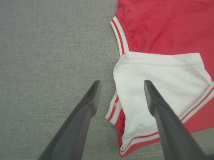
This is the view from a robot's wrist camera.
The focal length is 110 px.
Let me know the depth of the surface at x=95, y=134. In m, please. 0.153 m
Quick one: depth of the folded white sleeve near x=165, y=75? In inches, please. 5.8 in
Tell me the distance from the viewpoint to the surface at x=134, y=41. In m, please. 0.170 m
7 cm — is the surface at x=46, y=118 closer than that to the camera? no
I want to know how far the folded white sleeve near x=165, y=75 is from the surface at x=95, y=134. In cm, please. 12.8 cm
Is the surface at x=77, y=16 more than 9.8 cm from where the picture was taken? yes
